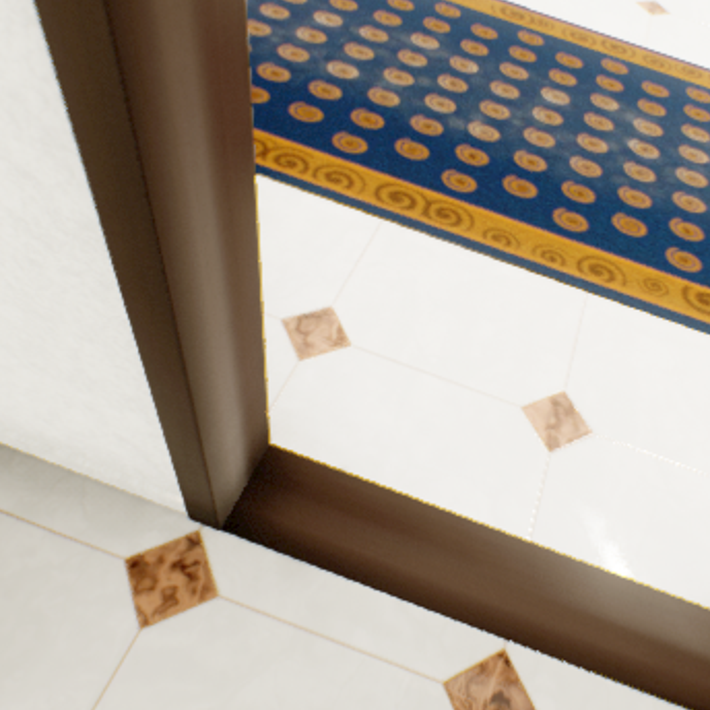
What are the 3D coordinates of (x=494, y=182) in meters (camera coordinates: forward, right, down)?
(2.45, 0.54, -0.67)

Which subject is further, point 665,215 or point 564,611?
point 665,215

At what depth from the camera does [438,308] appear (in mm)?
2077

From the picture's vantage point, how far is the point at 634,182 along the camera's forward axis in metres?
2.53

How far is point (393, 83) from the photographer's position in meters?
2.78

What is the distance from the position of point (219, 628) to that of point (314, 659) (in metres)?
0.21

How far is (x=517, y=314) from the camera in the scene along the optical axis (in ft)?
6.84

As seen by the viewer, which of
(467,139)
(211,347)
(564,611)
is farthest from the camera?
(467,139)

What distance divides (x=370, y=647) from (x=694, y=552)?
869 millimetres

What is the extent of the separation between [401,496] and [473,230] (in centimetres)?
103

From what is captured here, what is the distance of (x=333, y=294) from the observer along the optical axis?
208 cm

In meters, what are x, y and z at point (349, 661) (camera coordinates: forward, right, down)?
(1.49, 0.00, 0.65)

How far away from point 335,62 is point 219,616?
7.38 ft

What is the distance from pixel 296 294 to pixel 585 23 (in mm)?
2470

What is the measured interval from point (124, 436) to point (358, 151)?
4.82 feet

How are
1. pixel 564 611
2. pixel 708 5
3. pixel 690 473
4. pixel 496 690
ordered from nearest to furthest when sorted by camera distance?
pixel 496 690 < pixel 564 611 < pixel 690 473 < pixel 708 5

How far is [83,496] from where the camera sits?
5.51ft

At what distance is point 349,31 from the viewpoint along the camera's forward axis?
9.82 ft

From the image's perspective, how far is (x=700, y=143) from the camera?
274cm

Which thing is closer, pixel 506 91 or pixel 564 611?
pixel 564 611

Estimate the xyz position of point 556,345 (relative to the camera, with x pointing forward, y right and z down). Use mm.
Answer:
(2021, 643, -32)

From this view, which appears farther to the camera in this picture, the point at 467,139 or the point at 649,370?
the point at 467,139

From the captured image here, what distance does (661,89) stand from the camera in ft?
9.76
